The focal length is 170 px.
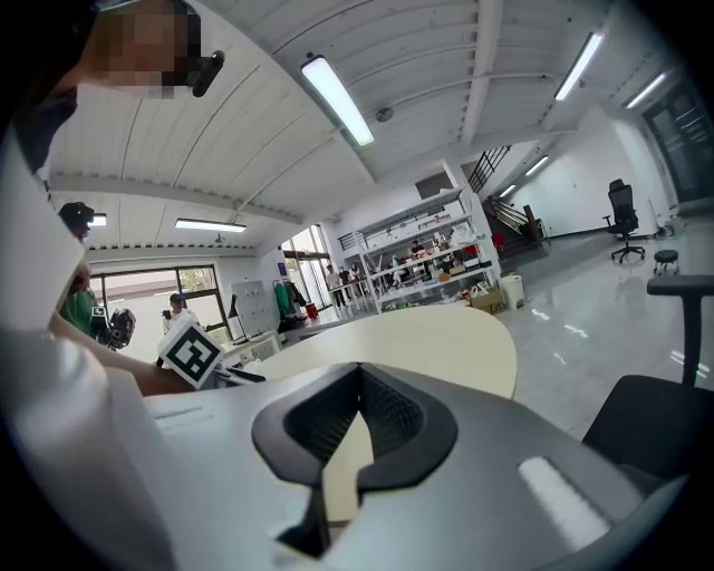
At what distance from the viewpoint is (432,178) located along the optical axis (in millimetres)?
5992

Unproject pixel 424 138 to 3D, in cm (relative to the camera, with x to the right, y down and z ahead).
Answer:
(97.5, -227.0, 213.0)

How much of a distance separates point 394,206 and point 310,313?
191.42 inches

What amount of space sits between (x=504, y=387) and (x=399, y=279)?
6145 millimetres

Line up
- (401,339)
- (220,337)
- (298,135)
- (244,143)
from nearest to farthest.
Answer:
(401,339), (244,143), (298,135), (220,337)

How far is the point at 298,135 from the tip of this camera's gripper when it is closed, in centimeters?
237.4

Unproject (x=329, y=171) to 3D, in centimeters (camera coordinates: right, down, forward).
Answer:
(-54.2, -174.9, 238.4)

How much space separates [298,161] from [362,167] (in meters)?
0.953

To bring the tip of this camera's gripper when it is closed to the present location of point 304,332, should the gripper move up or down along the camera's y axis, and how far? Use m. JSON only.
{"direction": "down", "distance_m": 1.306}

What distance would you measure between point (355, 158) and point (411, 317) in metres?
2.309

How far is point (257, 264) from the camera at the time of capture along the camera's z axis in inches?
166.15

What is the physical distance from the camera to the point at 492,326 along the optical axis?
413 mm

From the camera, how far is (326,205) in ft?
10.837

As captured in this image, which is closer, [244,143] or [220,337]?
[244,143]

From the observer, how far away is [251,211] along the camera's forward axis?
7.844 feet

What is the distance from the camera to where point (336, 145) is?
74.34 inches

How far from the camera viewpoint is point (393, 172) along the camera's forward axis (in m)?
2.792

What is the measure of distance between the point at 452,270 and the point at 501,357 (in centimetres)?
228.6

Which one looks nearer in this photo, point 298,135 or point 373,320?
point 373,320

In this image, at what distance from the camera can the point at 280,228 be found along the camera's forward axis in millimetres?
3720

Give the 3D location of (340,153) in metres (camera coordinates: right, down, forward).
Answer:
(-0.327, -1.827, 2.065)

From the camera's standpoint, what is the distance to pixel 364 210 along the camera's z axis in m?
6.214

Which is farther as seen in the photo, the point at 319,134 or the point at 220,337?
the point at 220,337

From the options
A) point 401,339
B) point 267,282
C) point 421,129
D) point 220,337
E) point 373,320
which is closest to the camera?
point 401,339

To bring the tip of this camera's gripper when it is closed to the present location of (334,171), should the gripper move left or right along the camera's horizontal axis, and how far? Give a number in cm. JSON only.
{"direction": "left", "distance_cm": 47.1}

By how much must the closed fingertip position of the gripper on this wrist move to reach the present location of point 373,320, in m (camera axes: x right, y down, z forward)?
(0.065, 0.189, 0.885)

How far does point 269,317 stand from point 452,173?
5.040 metres
